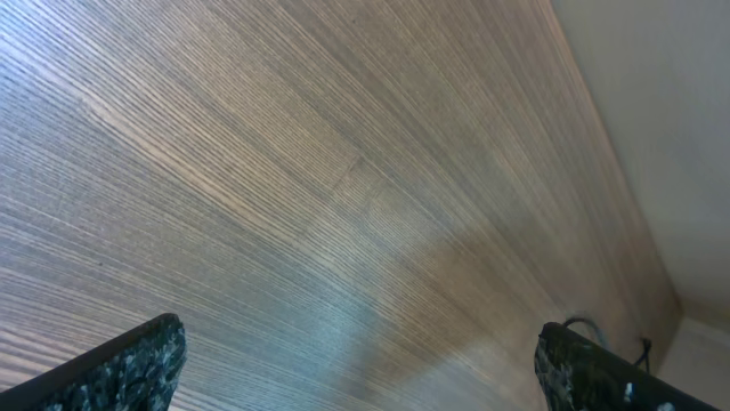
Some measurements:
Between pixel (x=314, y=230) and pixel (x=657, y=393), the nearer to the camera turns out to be pixel (x=657, y=393).
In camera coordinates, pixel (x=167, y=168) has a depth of 9.3 inches.
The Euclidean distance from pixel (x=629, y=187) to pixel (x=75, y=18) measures 27.8 inches.
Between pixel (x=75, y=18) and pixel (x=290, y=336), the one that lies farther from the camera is pixel (x=290, y=336).
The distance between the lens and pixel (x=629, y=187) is 23.3 inches.
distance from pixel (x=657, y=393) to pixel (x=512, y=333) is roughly 18.5 inches
